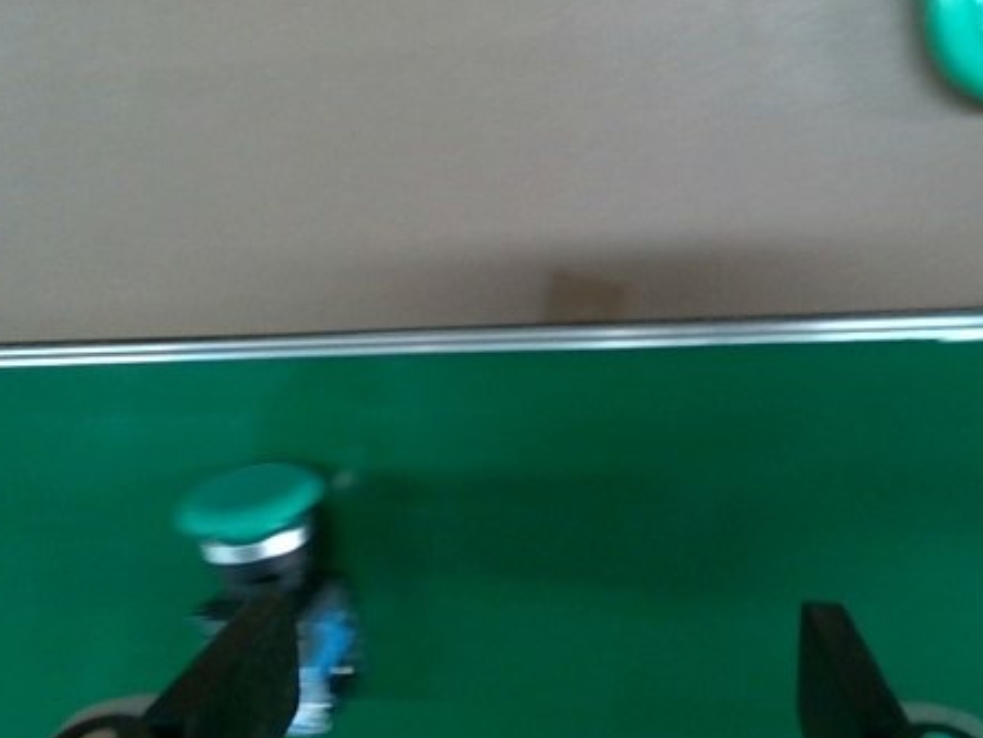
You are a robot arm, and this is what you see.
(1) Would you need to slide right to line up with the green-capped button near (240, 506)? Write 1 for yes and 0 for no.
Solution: 0
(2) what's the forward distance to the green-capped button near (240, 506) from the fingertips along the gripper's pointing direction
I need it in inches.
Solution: Around 2.8 inches to go.
